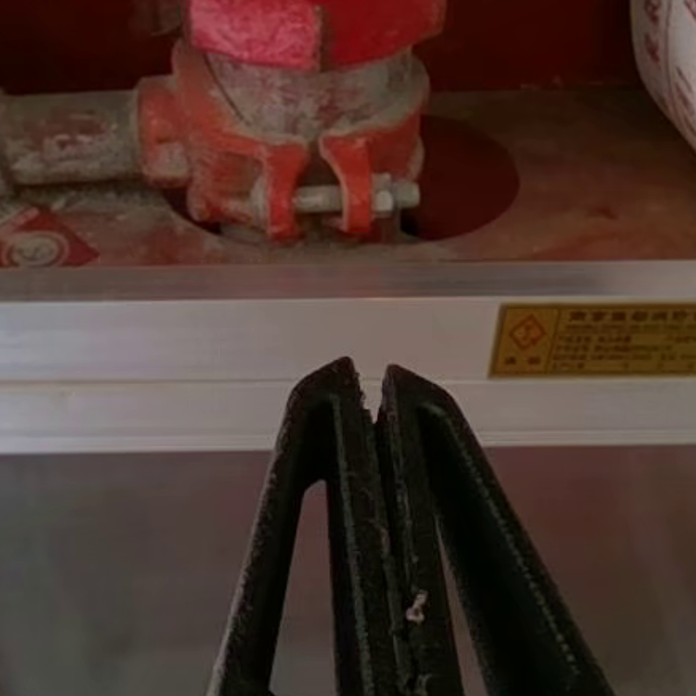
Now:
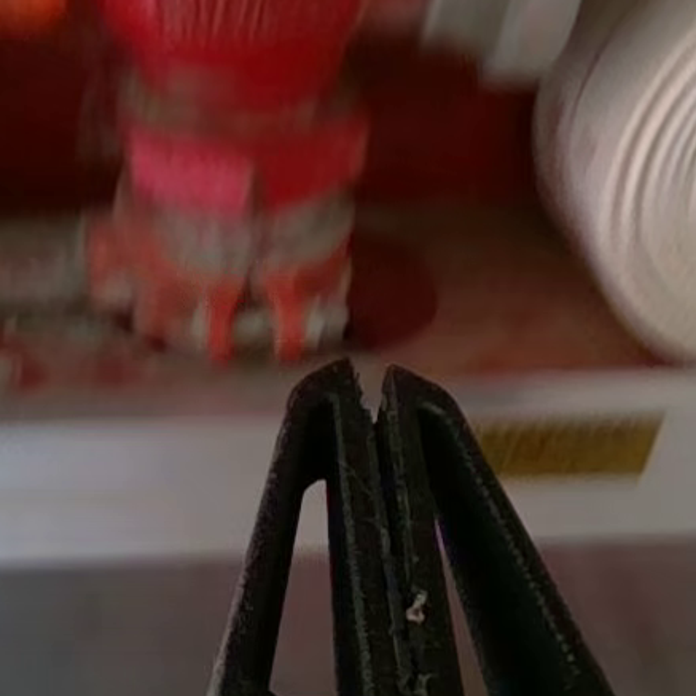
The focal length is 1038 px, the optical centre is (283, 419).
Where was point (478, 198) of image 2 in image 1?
[561, 83]
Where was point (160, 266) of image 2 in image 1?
[217, 135]
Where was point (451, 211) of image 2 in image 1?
[531, 97]
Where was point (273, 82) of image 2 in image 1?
out of view
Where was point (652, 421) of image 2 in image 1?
out of view
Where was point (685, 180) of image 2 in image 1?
out of view
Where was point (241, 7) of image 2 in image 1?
out of view
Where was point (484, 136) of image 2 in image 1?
out of view
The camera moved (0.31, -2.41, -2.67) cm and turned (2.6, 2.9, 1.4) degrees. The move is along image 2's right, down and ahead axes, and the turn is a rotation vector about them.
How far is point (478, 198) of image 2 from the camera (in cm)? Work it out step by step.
In image 1: (561, 83)
Lens distortion: small
Corrected for the turn = (561, 83) rotated by (-2.6, -2.9, -1.4) degrees = (495, 132)
Parallax in y = 132 − 198 = -66 px
Pixels from centre = 132 − 419 = -287 px
Depth = (focal length × move down − pixels from centre × move ahead) / parallax = (1038 × (-2.41) − (-287) × (-2.67)) / (-66) = (-2501.58 − 766.29) / (-66) = -3267.87 / (-66) = 49.5 cm
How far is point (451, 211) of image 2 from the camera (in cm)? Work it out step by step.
In image 1: (531, 97)
Lens distortion: small
Corrected for the turn = (531, 97) rotated by (-2.6, -2.9, -1.4) degrees = (466, 146)
Parallax in y = 146 − 211 = -65 px
Pixels from centre = 146 − 419 = -273 px
Depth = (focal length × move down − pixels from centre × move ahead) / parallax = (1038 × (-2.41) − (-273) × (-2.67)) / (-65) = (-2501.58 − 728.91) / (-65) = -3230.49 / (-65) = 49.7 cm
